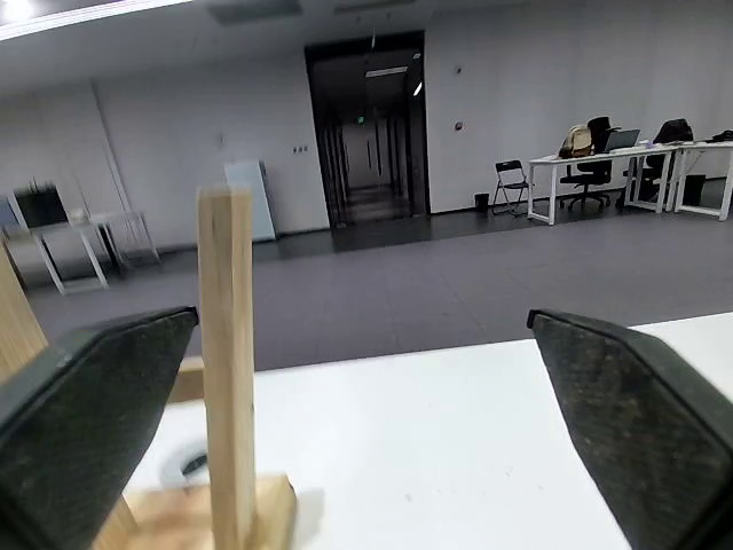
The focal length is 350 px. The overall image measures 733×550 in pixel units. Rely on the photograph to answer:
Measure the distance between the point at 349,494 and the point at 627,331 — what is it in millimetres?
263

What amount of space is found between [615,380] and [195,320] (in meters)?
0.101

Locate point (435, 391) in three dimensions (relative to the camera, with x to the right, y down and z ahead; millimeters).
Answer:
(77, 105, 376)

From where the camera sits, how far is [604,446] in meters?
0.069

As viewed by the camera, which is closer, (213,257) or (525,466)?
(213,257)

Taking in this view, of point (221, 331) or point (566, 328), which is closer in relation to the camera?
point (566, 328)

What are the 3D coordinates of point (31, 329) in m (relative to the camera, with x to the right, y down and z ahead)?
(-0.214, 0.022, 0.222)

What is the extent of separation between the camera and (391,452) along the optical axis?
0.306m

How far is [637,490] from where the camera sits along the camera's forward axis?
0.202ft

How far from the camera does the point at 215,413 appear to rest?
19.2cm

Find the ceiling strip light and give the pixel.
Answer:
(81,14)

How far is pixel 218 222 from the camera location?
168 mm

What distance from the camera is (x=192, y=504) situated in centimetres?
27.0

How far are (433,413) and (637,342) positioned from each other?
11.83 inches

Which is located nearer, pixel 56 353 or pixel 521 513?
pixel 56 353

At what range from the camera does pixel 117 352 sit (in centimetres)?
6.8

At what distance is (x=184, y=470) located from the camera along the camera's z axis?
0.326 meters

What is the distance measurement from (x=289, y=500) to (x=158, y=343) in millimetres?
225
